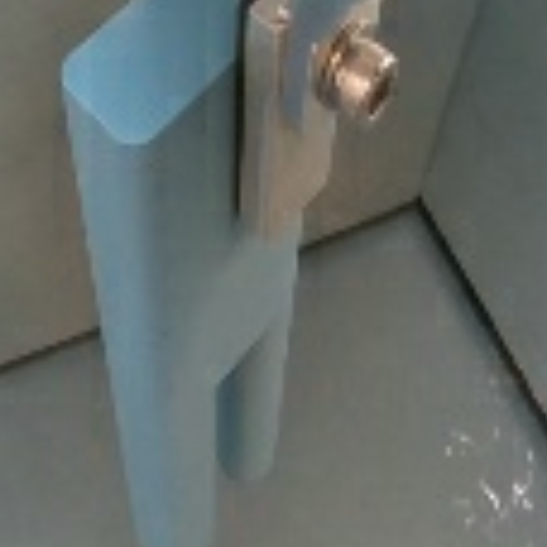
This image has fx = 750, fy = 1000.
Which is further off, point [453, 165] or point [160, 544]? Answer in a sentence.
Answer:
Of the pair point [453, 165] and point [160, 544], the one farther out is point [453, 165].
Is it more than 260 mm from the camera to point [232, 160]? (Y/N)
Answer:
N
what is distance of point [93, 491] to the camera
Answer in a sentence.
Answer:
The picture puts point [93, 491] at a depth of 340 mm.
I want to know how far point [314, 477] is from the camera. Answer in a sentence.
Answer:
The distance from the camera to point [314, 477] is 360 mm.
